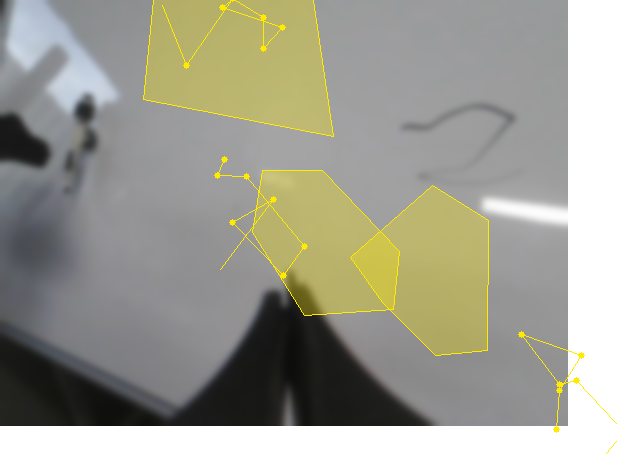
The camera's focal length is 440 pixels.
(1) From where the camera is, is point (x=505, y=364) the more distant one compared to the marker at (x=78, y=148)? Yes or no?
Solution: No
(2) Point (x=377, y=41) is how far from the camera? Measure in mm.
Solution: Approximately 434 mm.
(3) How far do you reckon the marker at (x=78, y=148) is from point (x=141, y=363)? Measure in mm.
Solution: About 295 mm, straight-line.
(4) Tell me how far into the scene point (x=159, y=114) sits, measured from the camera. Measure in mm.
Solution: That's 555 mm.
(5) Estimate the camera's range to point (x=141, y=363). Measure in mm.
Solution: Roughly 542 mm from the viewpoint.
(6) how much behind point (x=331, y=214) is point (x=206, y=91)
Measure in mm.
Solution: Close to 85 mm.
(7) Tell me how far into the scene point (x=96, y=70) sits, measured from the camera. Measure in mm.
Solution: Close to 612 mm.
